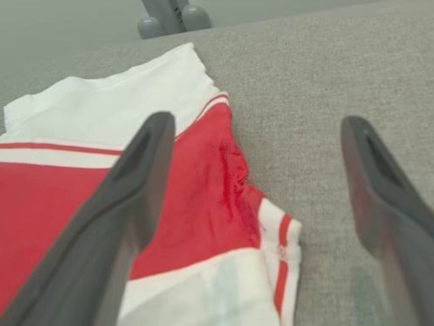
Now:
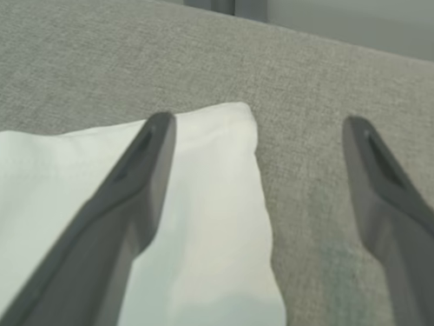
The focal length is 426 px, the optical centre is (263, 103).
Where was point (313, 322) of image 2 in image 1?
[266, 86]
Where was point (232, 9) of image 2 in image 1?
hidden
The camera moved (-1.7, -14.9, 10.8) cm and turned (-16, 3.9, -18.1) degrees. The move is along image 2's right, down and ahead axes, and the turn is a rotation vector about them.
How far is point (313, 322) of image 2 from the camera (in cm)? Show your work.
Match in image 1: (266, 86)
Lens distortion: small
With the camera's turn undone = (266, 86) rotated by (16, -3.9, 18.1) degrees = (262, -39)
Parallax in y = -39 - 322 = -361 px
Pixels from centre = -39 - 103 = -142 px
Depth = (focal length · move down - pixels from centre · move ahead) / parallax = (426 · (-14.9) - (-142) · 10.8) / (-361) = (-6347.4 - (-1533.6)) / (-361) = -4813.8 / (-361) = 13.3 cm
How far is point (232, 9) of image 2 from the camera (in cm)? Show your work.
Match in image 1: hidden, so can't triangulate
Depth ≈ 56.6 cm
